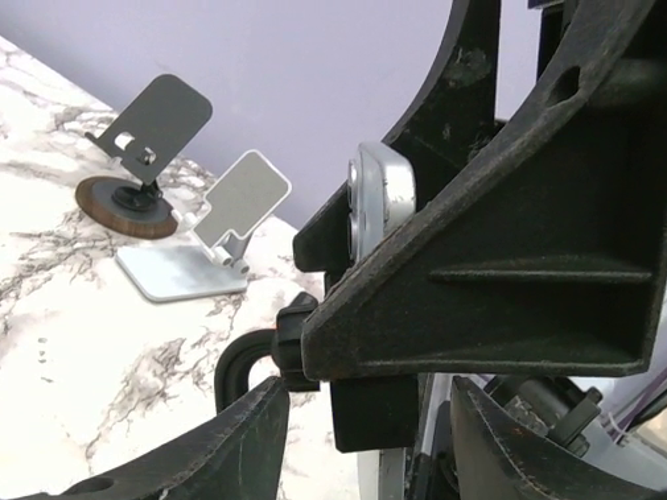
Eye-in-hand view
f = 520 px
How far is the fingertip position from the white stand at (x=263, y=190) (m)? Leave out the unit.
0.356

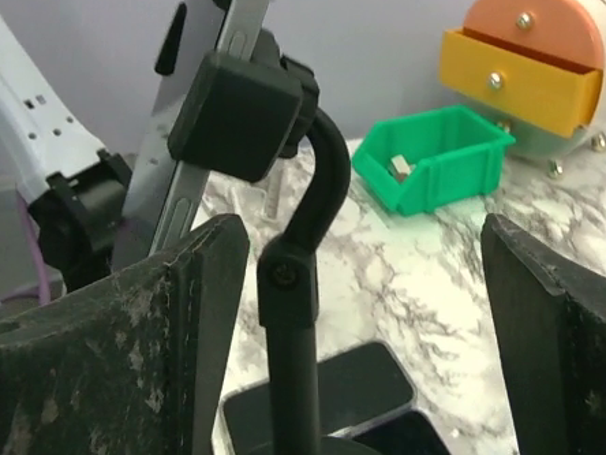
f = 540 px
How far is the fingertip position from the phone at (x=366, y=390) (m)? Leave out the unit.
0.335

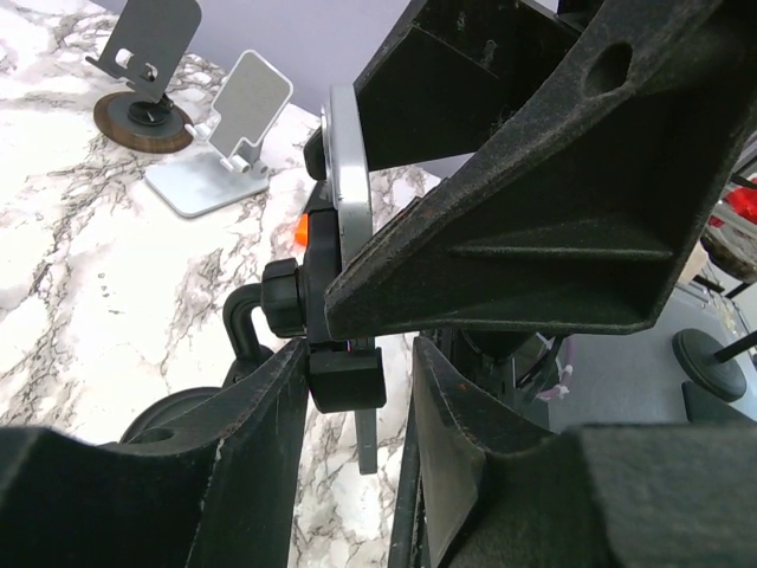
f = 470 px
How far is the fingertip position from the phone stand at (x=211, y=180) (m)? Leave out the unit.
0.379

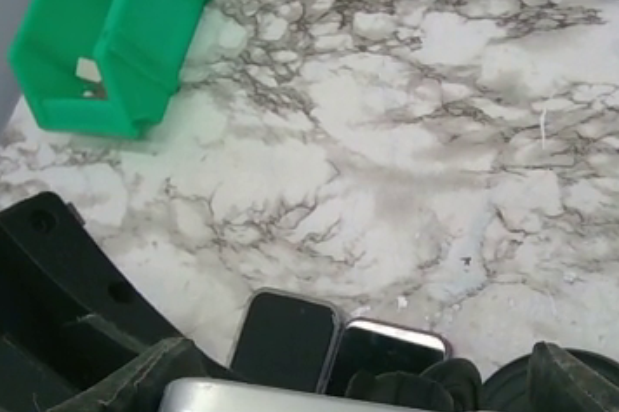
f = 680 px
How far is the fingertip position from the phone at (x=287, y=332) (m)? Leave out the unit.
0.288

